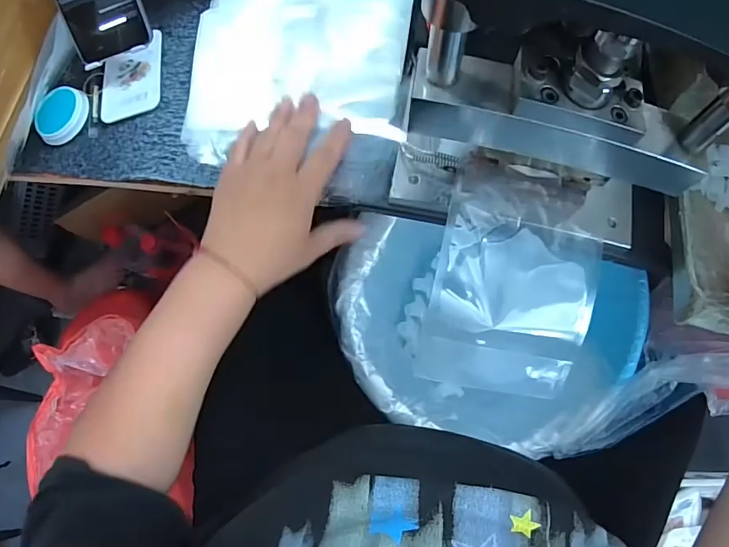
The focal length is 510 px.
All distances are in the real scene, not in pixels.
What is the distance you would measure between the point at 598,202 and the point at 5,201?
1.15 metres

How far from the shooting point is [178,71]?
46.3cm

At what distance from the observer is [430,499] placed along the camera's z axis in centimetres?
36.5

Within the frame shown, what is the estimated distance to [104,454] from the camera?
1.060 ft

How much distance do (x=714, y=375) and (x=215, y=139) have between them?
52.6 centimetres

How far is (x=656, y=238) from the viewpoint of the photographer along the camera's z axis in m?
0.44

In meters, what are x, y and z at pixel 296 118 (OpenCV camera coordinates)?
(-0.059, -0.137, 0.430)

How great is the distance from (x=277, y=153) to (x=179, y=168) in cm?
10.2

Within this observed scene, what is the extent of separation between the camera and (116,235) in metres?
0.85

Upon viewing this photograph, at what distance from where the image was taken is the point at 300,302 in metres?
0.74

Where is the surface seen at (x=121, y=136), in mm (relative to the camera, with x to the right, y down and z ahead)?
(-239, -140, 451)

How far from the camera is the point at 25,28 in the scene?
389 mm

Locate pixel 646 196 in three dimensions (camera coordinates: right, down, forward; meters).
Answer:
(0.272, -0.080, 0.435)

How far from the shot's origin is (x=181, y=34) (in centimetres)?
47.4

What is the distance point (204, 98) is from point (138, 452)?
0.32 m

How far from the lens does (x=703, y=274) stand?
15.38 inches
